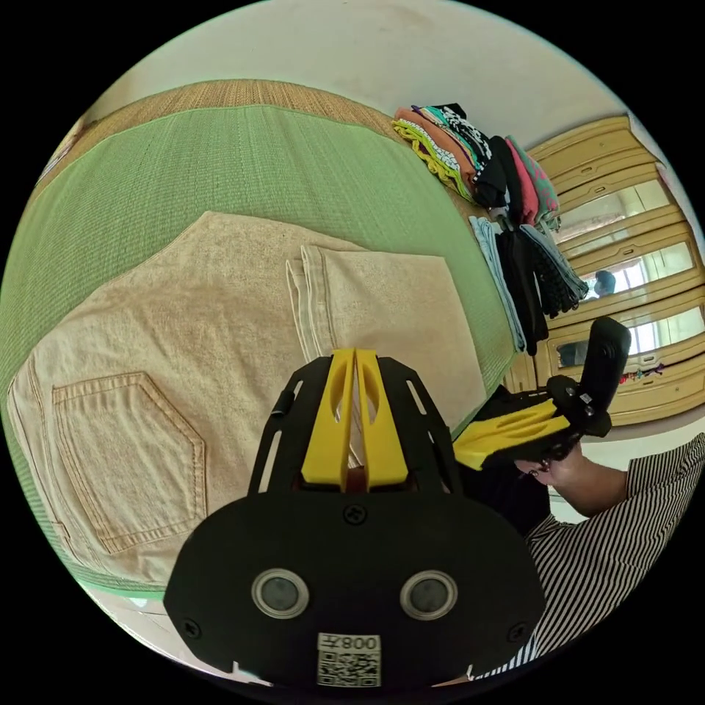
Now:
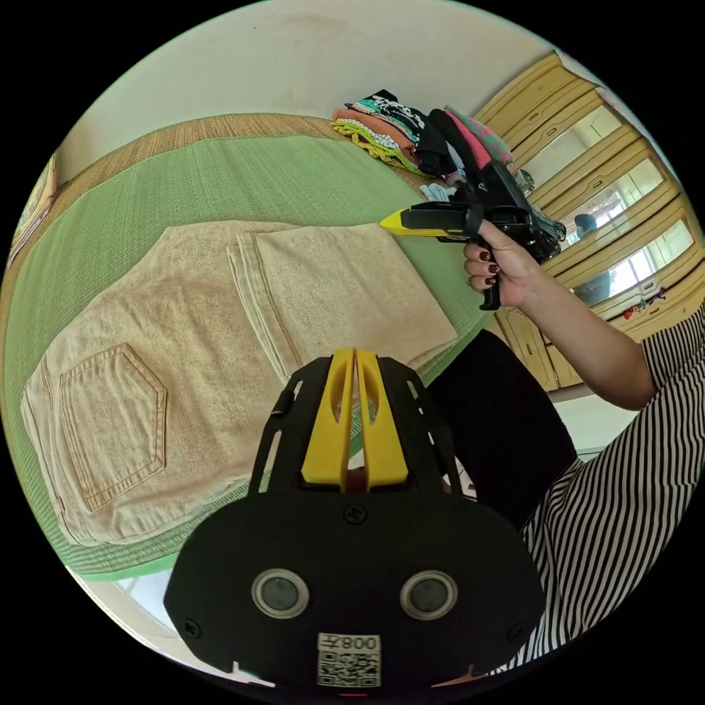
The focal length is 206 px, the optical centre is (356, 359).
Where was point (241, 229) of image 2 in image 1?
[306, 240]
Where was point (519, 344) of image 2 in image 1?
[516, 379]
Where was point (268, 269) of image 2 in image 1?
[334, 302]
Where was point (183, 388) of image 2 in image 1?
[226, 440]
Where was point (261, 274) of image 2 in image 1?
[326, 306]
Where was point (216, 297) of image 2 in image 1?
[269, 329]
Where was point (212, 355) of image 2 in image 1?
[263, 404]
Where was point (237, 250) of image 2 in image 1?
[300, 269]
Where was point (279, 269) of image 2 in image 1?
[347, 305]
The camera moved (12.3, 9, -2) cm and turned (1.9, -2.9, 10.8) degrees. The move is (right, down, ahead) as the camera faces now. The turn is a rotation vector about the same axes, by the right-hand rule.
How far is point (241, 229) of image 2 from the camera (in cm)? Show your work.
In image 1: (306, 240)
Lens distortion: too large to triangulate
Depth ≈ 31.1 cm
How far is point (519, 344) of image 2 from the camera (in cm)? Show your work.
In image 1: (516, 379)
Lens distortion: too large to triangulate
Depth ≈ 176.6 cm
